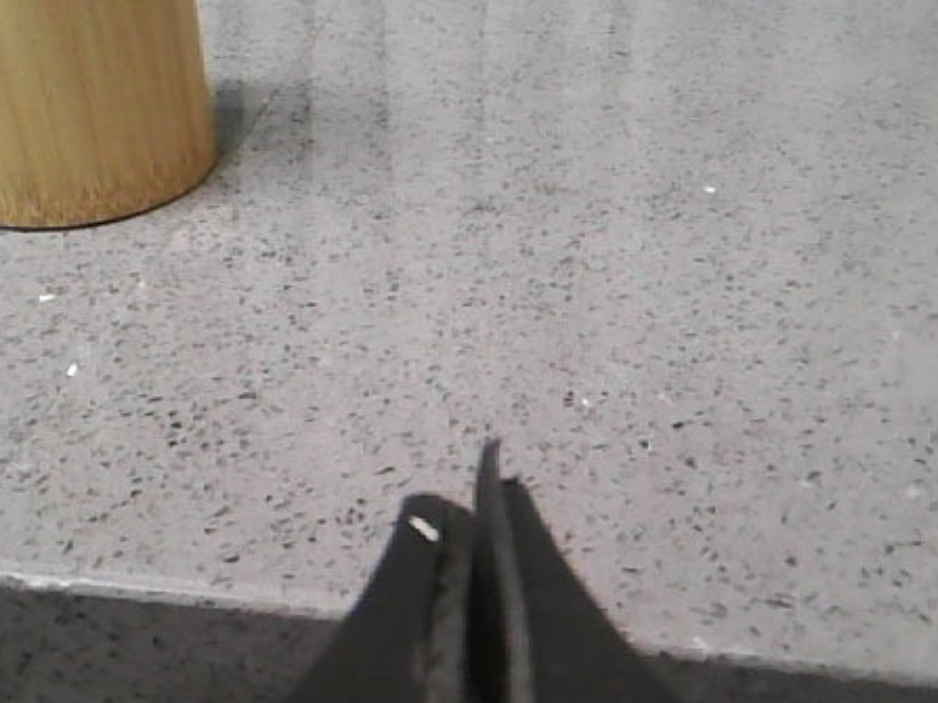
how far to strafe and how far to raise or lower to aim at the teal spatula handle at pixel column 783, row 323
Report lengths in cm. I'd need a view that shows the teal spatula handle, and this one doesn't.
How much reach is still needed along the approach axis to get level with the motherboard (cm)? I'd need a view that shows the motherboard, and this one doesn't.
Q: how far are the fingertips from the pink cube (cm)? No pink cube in view, so I can't say.
